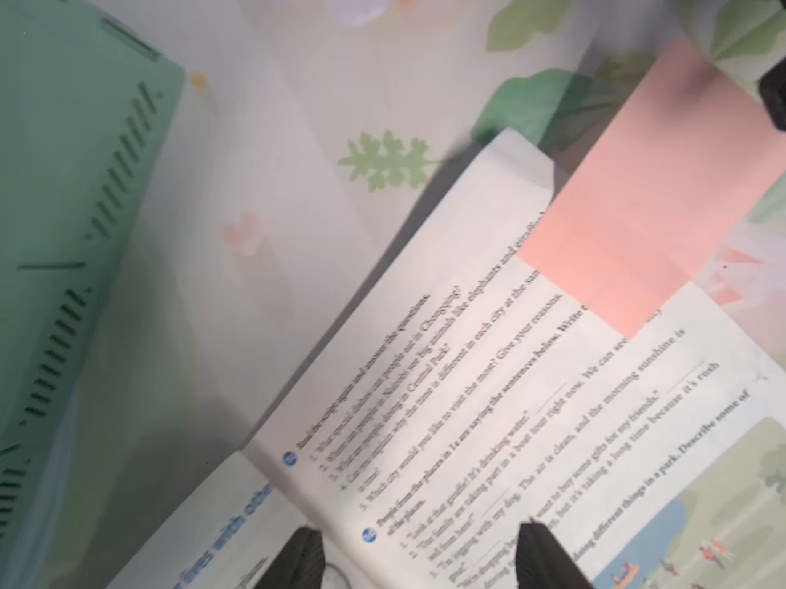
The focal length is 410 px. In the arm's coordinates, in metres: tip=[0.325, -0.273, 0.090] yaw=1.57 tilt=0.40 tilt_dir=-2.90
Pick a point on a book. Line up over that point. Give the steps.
Book: pixel (476, 413)
Going straight down, the gripper lands at: (444, 399)
Gap right in the image ≈ 0.012 m
Gap up in the image ≈ -0.005 m
Image right, in the arm's axes = (cos(yaw), sin(yaw)) = (cos(1.57), sin(1.57)) = (0.001, 1.000)
Image up, in the arm's axes = (-sin(yaw), cos(yaw)) = (-1.000, 0.001)
Move = gap right × image right + gap up × image up = 0.012 × (0.001, 1.000) + (-0.005) × (-1.000, 0.001) = (0.005, 0.012) m
Goal = tip + move = (0.325, -0.273) + (0.005, 0.012) = (0.330, -0.261) m
Distance to move = √(0.005² + 0.012²) = 0.013 m
Lined up already (within 0.02 m)? 0.013 < 0.02, so yes
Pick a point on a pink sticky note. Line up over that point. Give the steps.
Pink sticky note: pixel (673, 223)
Going straight down, the gripper lands at: (444, 399)
Gap right in the image ≈ 0.081 m
Gap up in the image ≈ 0.064 m
Image right, in the arm's axes = (cos(yaw), sin(yaw)) = (cos(1.57), sin(1.57)) = (0.001, 1.000)
Image up, in the arm's axes = (-sin(yaw), cos(yaw)) = (-1.000, 0.001)
Move = gap right × image right + gap up × image up = 0.081 × (0.001, 1.000) + 0.064 × (-1.000, 0.001) = (-0.064, 0.081) m
Goal = tip + move = (0.325, -0.273) + (-0.064, 0.081) = (0.261, -0.192) m
Distance to move = √((-0.064)² + 0.081²) = 0.103 m
Lined up already (within 0.02 m)? 0.103 ≥ 0.02, so no
